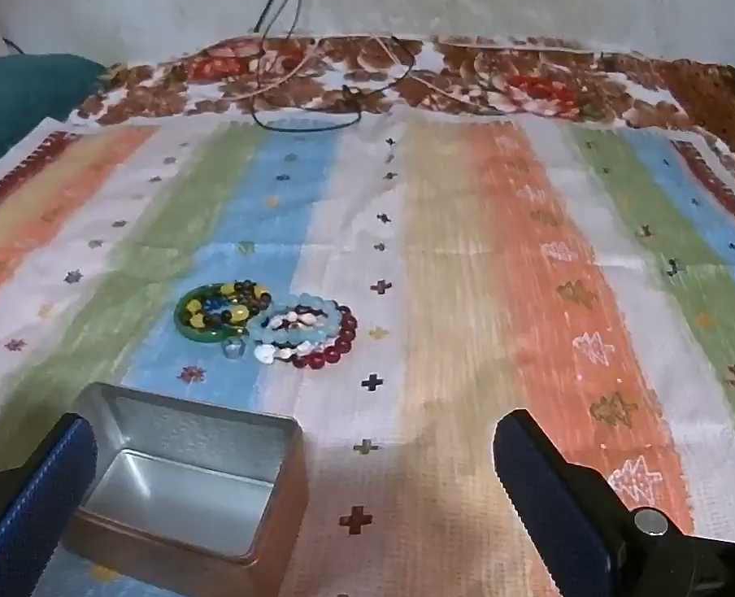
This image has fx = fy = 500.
closer: the point at x=380, y=548 or the point at x=542, y=488 = the point at x=542, y=488
the point at x=572, y=512 depth (from camera) = 79 mm
the point at x=576, y=507 observed depth = 79 mm
range to the point at x=608, y=360 = 388 mm
